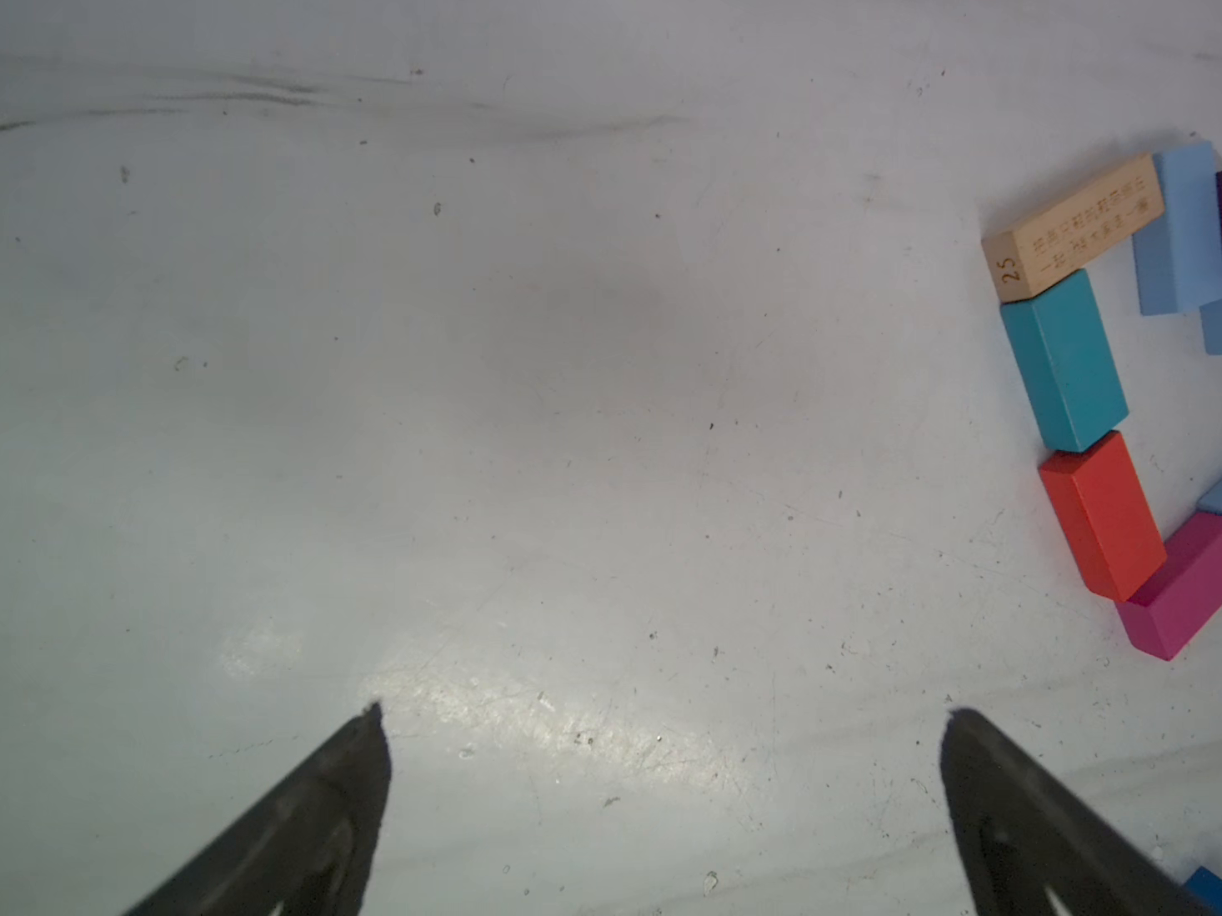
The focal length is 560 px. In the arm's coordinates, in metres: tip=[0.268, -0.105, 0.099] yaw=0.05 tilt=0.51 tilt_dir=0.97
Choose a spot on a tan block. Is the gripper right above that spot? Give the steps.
Tan block: pixel (1036, 254)
Where the gripper would land: (552, 570)
Offset right in the picture ≈ 0.173 m
Offset up in the picture ≈ 0.096 m
Picture right, in the arm's axes = (cos(yaw), sin(yaw)) = (cos(0.05), sin(0.05)) = (0.999, 0.050)
Picture up, in the arm's axes = (-sin(yaw), cos(yaw)) = (-0.050, 0.999)
Move = offset right × picture right + offset up × picture up = 0.173 × (0.999, 0.050) + 0.096 × (-0.050, 0.999) = (0.168, 0.105) m
Target = tip + move = (0.268, -0.105) + (0.168, 0.105) = (0.436, 0.000) m
Length of the move = √(0.168² + 0.105²) = 0.198 m
Lined up (within 0.02 m)? 0.198 ≥ 0.02, so no
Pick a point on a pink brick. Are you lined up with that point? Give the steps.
Pink brick: pixel (1169, 608)
Where the gripper would land: (552, 570)
Offset right in the picture ≈ 0.253 m
Offset up in the picture ≈ -0.036 m
Picture right, in the arm's axes = (cos(yaw), sin(yaw)) = (cos(0.05), sin(0.05)) = (0.999, 0.050)
Picture up, in the arm's axes = (-sin(yaw), cos(yaw)) = (-0.050, 0.999)
Move = offset right × picture right + offset up × picture up = 0.253 × (0.999, 0.050) + (-0.036) × (-0.050, 0.999) = (0.255, -0.023) m
Target = tip + move = (0.268, -0.105) + (0.255, -0.023) = (0.523, -0.128) m
Length of the move = √(0.255² + (-0.023)²) = 0.256 m
Lined up (within 0.02 m)? 0.256 ≥ 0.02, so no
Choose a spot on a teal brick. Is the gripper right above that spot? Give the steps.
Teal brick: pixel (1053, 323)
Where the gripper would land: (552, 570)
Offset right in the picture ≈ 0.182 m
Offset up in the picture ≈ 0.073 m
Picture right, in the arm's axes = (cos(yaw), sin(yaw)) = (cos(0.05), sin(0.05)) = (0.999, 0.050)
Picture up, in the arm's axes = (-sin(yaw), cos(yaw)) = (-0.050, 0.999)
Move = offset right × picture right + offset up × picture up = 0.182 × (0.999, 0.050) + 0.073 × (-0.050, 0.999) = (0.178, 0.082) m
Target = tip + move = (0.268, -0.105) + (0.178, 0.082) = (0.446, -0.023) m
Length of the move = √(0.178² + 0.082²) = 0.196 m
Lined up (within 0.02 m)? 0.196 ≥ 0.02, so no
